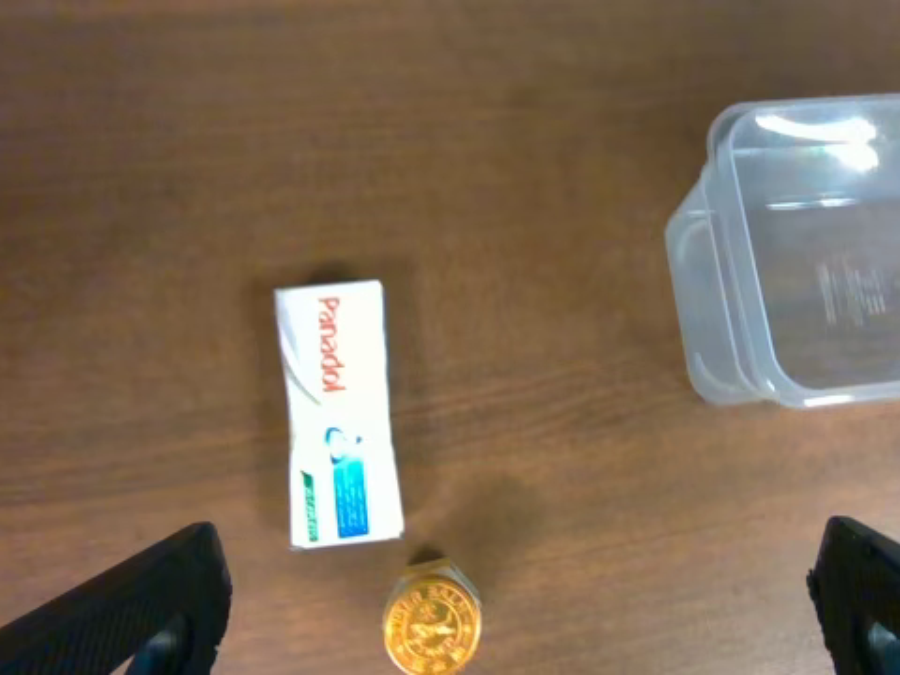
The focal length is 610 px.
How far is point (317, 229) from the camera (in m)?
0.332
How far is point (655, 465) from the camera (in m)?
0.326
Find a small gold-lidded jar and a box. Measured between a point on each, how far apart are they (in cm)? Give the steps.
Small gold-lidded jar: pixel (432, 615), depth ≈ 25.0 cm
Box: pixel (344, 486), depth ≈ 27.4 cm
Offset in the image plane ≈ 6.4 cm
Depth offset = 27.4 - 25.0 = 2.4 cm
Total distance = sqrt(offset in the image plane^2 + depth offset^2) = sqrt(6.4^2 + 2.4^2) = 6.8 cm
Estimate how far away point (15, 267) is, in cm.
30.9
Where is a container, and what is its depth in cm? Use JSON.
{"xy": [897, 227], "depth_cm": 37.2}
